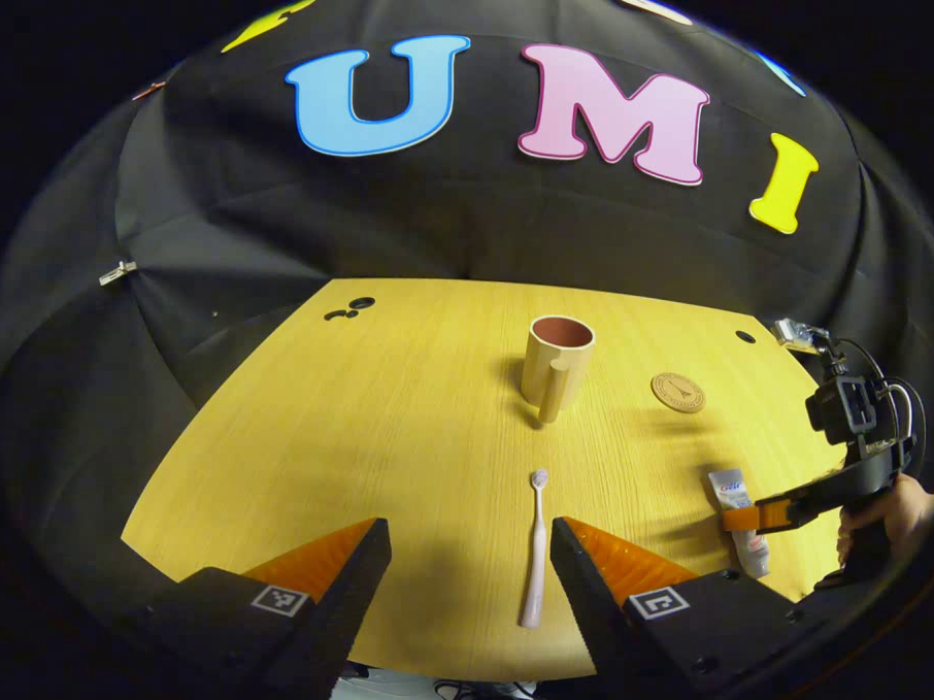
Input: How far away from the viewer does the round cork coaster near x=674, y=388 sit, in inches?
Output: roughly 16.8 in
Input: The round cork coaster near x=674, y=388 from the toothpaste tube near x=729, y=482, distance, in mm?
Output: roughly 191 mm
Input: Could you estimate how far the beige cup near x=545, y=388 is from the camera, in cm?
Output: roughly 33.4 cm
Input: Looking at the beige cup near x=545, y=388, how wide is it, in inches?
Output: roughly 2.8 in
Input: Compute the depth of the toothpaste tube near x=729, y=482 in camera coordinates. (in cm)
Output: roughly 27.8 cm
